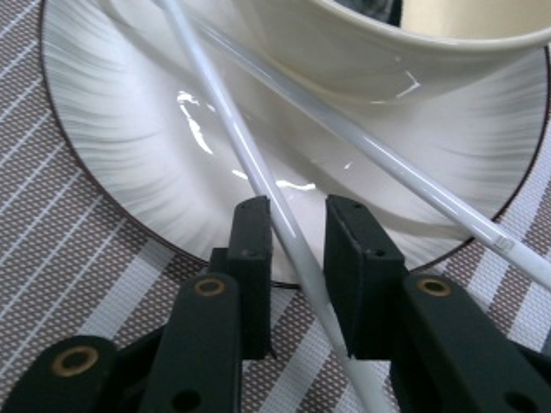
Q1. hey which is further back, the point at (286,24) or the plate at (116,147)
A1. plate at (116,147)

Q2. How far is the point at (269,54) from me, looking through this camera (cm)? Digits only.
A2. 12.4

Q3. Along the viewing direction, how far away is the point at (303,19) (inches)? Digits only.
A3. 3.6

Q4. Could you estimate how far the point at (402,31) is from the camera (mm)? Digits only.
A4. 82

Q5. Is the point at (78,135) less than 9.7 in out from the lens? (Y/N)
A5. Y

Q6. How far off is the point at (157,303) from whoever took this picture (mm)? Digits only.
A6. 134

